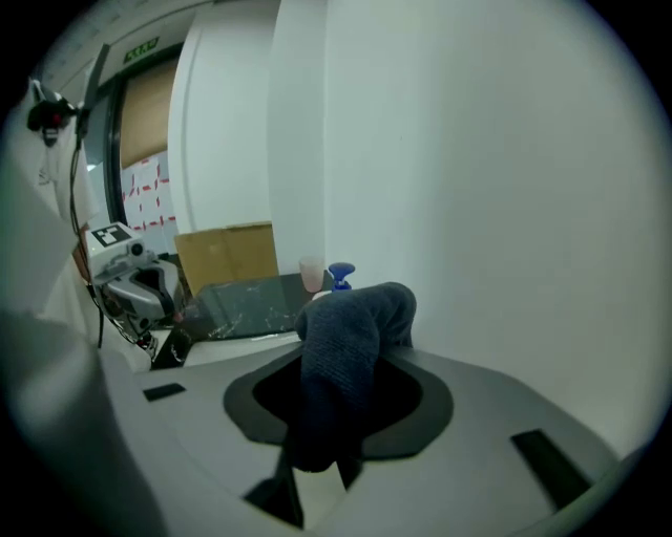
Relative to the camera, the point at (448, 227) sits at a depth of 131 mm.
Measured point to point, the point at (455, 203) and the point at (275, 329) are 405 mm apart.
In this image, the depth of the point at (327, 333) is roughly 75 mm.
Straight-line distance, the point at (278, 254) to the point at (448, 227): 582 mm.
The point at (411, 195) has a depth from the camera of 173 mm.
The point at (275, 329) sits 352 mm from the camera.
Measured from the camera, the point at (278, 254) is 606 mm away.
